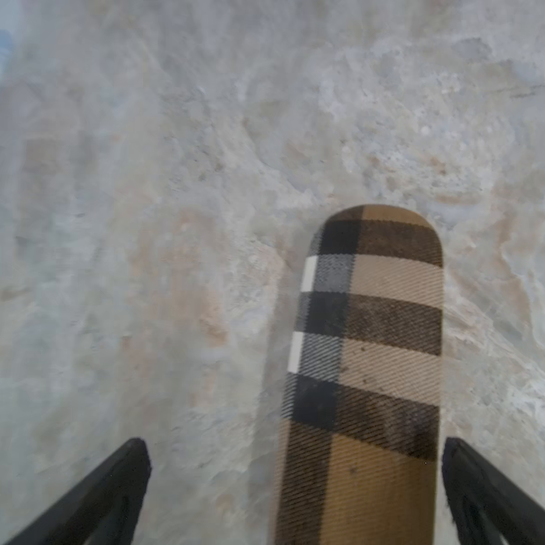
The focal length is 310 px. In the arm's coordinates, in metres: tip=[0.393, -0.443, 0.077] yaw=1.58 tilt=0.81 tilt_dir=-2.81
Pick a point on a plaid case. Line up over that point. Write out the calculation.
Plaid case: pixel (355, 464)
Spot straight below the gripper: (315, 437)
Offset right in the picture ~ 0.015 m
Offset up in the picture ~ -0.008 m
Picture right, in the arm's axes = (cos(yaw), sin(yaw)) = (cos(1.58), sin(1.58)) = (-0.009, 1.000)
Picture up, in the arm's axes = (-sin(yaw), cos(yaw)) = (-1.000, -0.009)
Move = offset right * picture right + offset up * picture up = 0.015 * (-0.009, 1.000) + (-0.008) * (-1.000, -0.009) = (0.008, 0.015) m
Target = tip + move = (0.393, -0.443) + (0.008, 0.015) = (0.401, -0.428) m
Length of the move = sqrt(0.008**2 + 0.015**2) = 0.017 m
Already lined up (within 0.02 m)? 0.017 < 0.02, so yes
